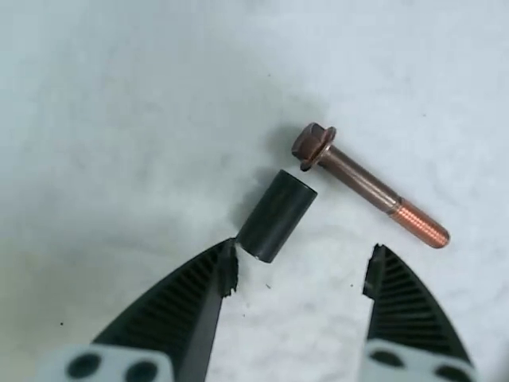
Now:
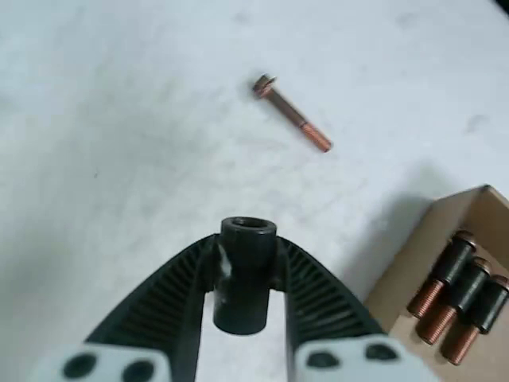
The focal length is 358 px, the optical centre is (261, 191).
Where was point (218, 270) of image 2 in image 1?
moved
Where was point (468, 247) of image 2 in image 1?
out of view
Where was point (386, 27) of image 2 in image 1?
out of view
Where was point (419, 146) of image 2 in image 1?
out of view
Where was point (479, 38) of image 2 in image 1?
out of view
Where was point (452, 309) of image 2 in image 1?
out of view
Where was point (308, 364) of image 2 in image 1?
on the gripper
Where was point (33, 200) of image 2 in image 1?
out of view
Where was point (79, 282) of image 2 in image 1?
out of view
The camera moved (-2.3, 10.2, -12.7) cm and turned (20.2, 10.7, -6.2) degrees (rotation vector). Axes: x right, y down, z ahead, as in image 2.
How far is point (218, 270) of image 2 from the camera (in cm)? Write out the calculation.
Same point in image 1: it moved, so can't triangulate
Depth ~ 12.5 cm
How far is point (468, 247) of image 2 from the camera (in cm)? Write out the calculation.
Same point in image 1: out of view, so can't triangulate
Depth ~ 24.1 cm
